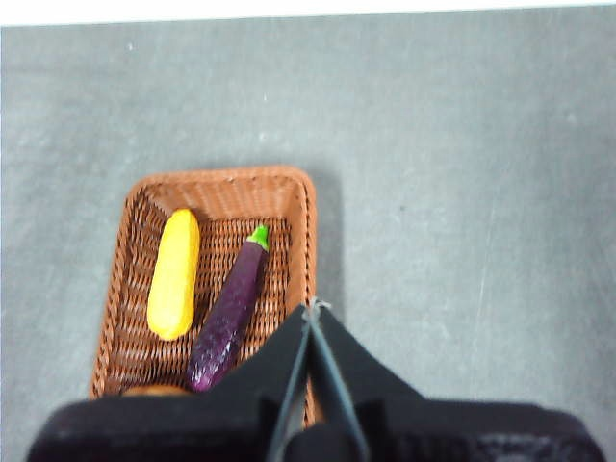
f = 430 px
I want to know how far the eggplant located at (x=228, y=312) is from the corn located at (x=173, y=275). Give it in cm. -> 6.5 centimetres
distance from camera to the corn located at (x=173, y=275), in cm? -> 41.2 centimetres
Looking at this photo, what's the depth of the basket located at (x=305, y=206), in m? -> 0.410 metres
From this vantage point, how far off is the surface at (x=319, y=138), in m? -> 0.513 metres
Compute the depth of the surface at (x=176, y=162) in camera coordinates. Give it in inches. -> 20.4 inches
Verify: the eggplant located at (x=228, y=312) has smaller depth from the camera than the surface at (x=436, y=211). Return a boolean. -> true
